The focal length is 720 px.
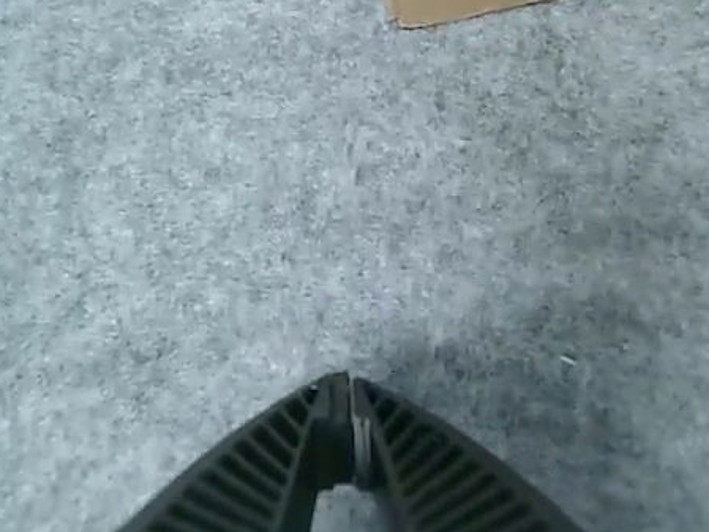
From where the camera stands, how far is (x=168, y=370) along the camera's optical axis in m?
0.167

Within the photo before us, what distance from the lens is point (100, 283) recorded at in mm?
175

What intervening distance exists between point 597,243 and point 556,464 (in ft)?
0.175

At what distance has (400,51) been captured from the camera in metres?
0.192

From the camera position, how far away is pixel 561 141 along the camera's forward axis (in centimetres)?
18.0

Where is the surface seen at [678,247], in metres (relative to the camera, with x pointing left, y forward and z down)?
(-0.078, 0.170, -0.005)

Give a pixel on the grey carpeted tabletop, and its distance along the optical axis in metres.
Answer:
(130, 209), 0.181 metres

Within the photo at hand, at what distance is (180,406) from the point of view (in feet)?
0.539

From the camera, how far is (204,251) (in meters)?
0.177

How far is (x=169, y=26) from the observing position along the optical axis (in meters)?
0.199

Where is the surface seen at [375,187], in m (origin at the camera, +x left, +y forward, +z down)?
(-0.005, 0.180, -0.020)

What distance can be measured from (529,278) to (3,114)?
0.467ft

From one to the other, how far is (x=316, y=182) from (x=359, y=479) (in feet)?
0.278

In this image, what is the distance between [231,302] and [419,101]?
0.071m

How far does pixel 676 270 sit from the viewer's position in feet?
0.550
